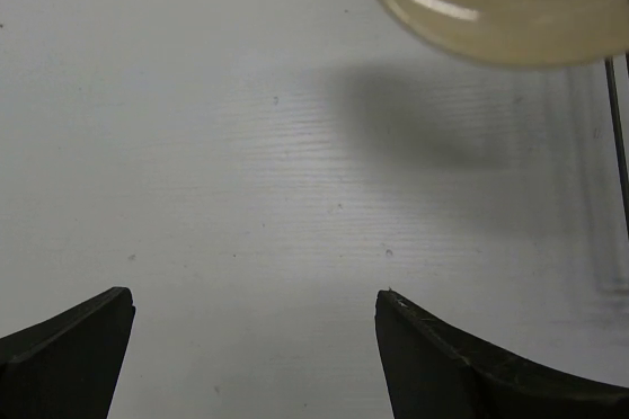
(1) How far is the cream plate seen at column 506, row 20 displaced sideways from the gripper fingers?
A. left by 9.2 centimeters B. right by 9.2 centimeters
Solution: B
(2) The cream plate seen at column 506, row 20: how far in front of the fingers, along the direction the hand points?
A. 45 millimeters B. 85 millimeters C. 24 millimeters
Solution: B
